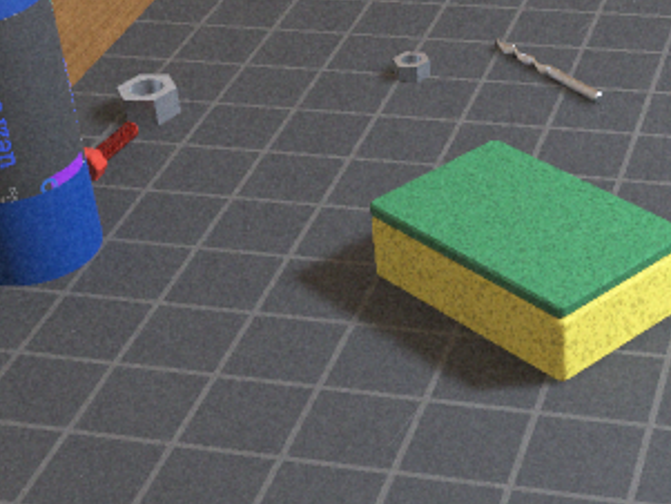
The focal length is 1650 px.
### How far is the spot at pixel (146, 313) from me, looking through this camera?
about 664 millimetres

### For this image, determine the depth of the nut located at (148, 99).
about 792 millimetres

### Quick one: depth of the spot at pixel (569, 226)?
about 622 millimetres

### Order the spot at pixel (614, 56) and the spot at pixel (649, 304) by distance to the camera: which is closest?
the spot at pixel (649, 304)

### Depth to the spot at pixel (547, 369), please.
about 599 millimetres

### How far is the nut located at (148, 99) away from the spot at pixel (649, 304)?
about 288 millimetres

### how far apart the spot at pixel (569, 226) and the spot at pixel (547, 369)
about 58 millimetres

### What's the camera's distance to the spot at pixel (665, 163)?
about 721 millimetres

